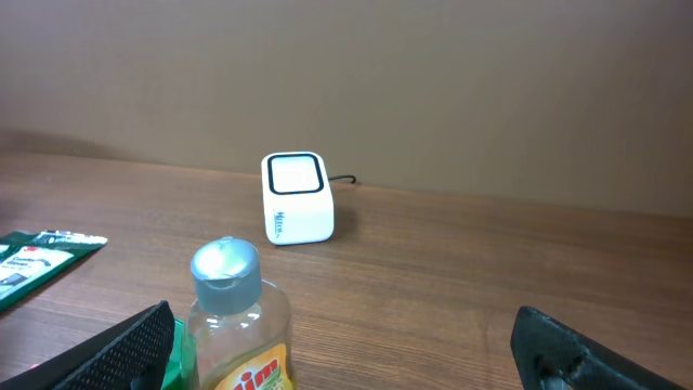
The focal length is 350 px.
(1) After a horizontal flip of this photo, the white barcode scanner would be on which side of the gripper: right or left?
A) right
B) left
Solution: A) right
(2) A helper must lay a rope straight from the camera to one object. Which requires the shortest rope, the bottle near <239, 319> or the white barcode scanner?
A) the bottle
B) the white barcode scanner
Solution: A) the bottle
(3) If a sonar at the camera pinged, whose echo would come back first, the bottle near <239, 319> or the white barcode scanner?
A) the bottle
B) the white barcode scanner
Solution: A) the bottle
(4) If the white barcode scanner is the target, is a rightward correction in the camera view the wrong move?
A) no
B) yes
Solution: B) yes
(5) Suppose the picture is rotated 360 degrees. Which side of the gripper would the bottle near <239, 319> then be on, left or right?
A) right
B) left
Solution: B) left
